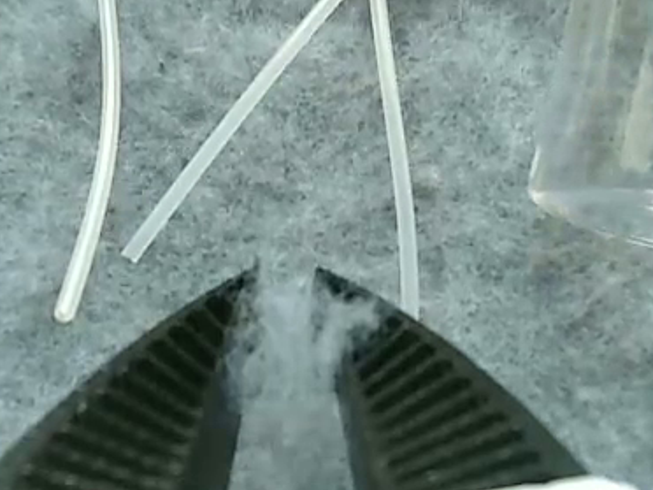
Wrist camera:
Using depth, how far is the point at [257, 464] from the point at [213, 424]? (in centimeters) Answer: Looks like 4.2 cm.
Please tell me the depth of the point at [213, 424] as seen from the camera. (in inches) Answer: 4.2 in.
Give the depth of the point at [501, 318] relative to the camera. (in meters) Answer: Looks like 0.147 m.
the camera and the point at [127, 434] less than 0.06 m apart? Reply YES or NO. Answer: NO
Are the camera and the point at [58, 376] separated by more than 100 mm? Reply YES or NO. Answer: YES
